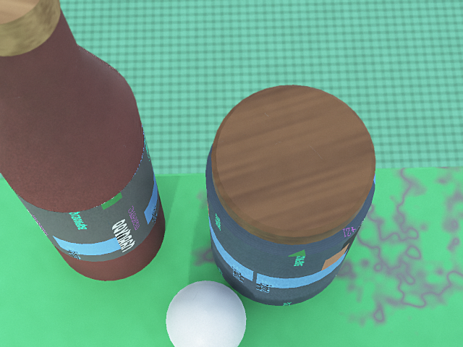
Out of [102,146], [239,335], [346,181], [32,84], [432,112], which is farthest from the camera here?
[432,112]

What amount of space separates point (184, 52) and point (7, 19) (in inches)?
46.08

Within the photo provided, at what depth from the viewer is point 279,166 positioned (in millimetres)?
323

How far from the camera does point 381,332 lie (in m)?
0.42

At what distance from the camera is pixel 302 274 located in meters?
0.36

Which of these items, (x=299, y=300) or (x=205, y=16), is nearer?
(x=299, y=300)

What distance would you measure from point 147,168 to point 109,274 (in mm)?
91

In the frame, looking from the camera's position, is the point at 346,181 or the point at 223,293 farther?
the point at 223,293

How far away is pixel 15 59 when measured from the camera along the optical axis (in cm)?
24.0

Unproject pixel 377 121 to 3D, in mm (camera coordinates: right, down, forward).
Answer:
(240, -86, 1333)

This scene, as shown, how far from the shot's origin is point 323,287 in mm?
412

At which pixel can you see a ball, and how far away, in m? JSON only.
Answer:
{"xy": [206, 316], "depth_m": 0.384}

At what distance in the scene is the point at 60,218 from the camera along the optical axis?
0.33m

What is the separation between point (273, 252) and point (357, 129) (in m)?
0.06

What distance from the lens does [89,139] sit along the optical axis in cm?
28.8

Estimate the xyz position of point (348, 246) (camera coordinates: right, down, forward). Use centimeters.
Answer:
(5.2, 3.3, 36.1)

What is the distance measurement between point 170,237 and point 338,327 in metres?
0.10

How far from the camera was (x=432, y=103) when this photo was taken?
1.34m
